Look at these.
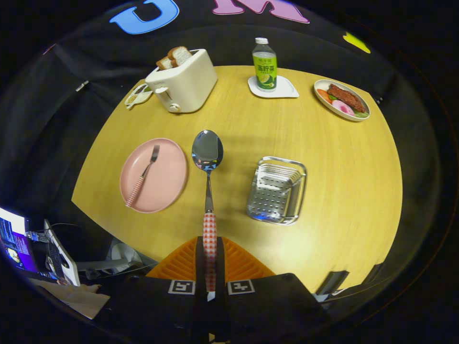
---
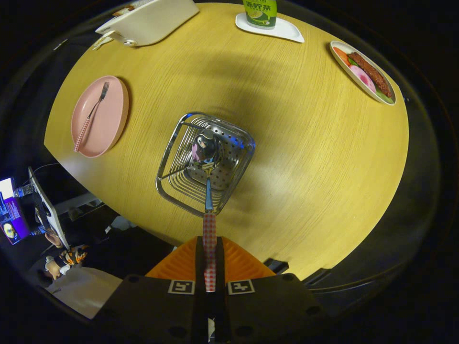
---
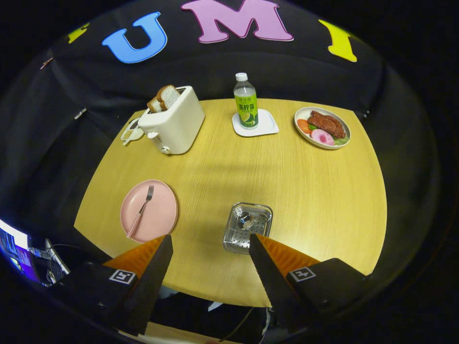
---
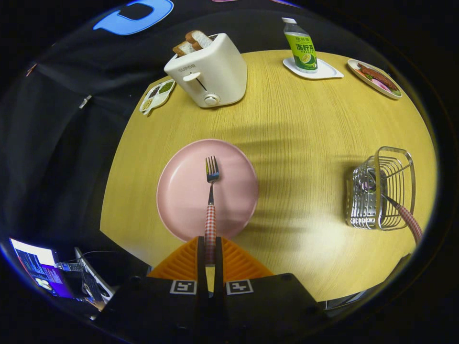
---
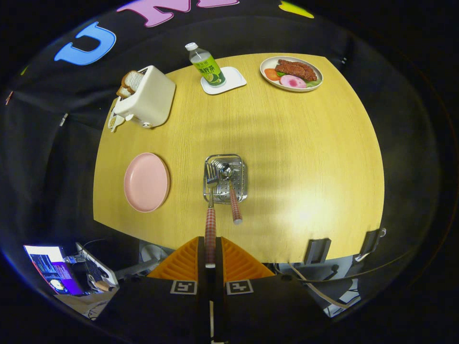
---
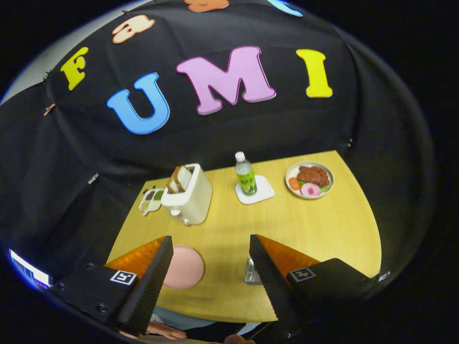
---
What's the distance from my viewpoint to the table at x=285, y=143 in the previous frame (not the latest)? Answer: The depth at the table at x=285, y=143 in the previous frame (not the latest) is 36 centimetres.
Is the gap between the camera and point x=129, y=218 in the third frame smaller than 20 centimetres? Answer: No.
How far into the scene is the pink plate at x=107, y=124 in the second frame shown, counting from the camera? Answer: The distance between the lens and the pink plate at x=107, y=124 in the second frame shown is 23 centimetres.
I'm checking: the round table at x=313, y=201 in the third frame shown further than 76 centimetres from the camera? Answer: No.
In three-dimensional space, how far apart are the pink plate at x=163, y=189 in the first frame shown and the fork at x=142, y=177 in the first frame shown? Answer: A straight line from the pink plate at x=163, y=189 in the first frame shown to the fork at x=142, y=177 in the first frame shown would be 7 centimetres long.
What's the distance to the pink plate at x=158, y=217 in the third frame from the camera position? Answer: The depth at the pink plate at x=158, y=217 in the third frame is 37 centimetres.
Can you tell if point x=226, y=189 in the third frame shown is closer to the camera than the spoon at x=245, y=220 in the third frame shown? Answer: No.
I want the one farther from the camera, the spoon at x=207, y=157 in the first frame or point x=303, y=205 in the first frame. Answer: Comparing point x=303, y=205 in the first frame and the spoon at x=207, y=157 in the first frame, the more distant object is point x=303, y=205 in the first frame.
